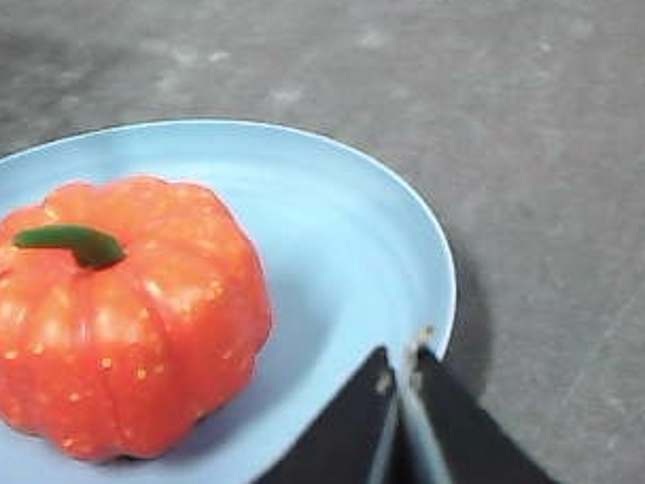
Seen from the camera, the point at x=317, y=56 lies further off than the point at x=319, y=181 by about 10.6 cm.
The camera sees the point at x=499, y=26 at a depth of 45.9 cm.
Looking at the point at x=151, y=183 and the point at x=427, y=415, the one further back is the point at x=151, y=183.
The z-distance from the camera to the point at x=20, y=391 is 25.2 cm.
